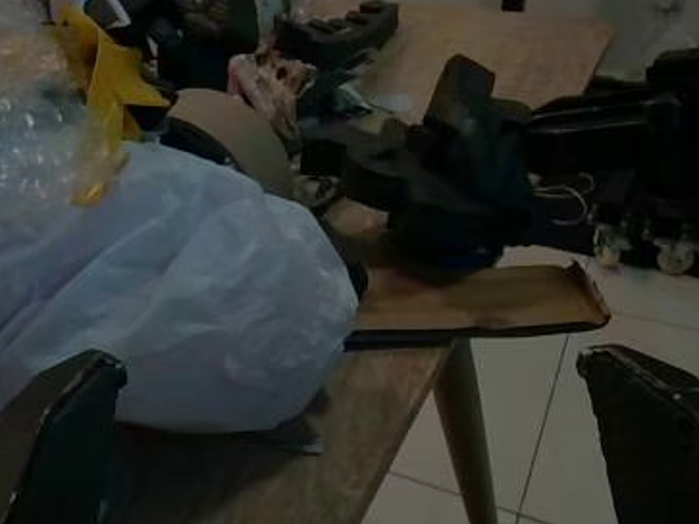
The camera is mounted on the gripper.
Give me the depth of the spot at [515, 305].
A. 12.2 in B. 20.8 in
A.

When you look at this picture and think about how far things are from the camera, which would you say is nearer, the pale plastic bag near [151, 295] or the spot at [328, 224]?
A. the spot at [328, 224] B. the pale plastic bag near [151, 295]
B.

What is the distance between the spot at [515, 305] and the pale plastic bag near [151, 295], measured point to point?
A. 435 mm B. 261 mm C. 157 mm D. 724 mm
C.

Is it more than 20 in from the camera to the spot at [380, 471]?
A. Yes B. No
B.

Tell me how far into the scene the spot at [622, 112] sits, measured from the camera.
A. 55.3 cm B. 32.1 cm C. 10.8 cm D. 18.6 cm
B.

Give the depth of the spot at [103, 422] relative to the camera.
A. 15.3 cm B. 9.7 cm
B.

